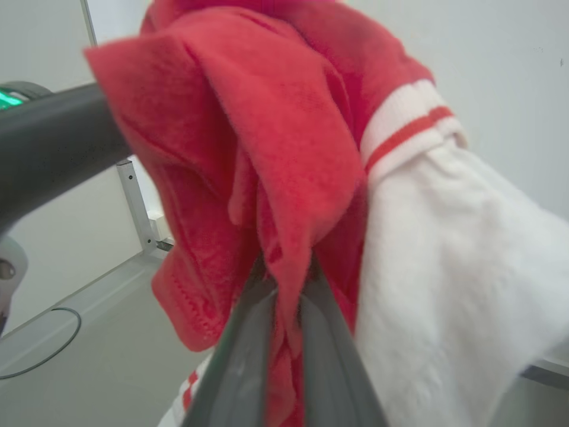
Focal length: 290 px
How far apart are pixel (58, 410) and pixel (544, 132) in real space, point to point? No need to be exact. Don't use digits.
forty inches
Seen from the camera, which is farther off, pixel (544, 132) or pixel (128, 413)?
pixel (128, 413)
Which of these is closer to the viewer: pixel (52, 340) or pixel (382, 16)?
pixel (382, 16)
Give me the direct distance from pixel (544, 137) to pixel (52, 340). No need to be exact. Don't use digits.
forty-five inches
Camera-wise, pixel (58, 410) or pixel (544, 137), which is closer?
pixel (544, 137)
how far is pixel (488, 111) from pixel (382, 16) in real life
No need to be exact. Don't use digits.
nine inches
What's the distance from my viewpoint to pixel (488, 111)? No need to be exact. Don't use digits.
seventeen inches
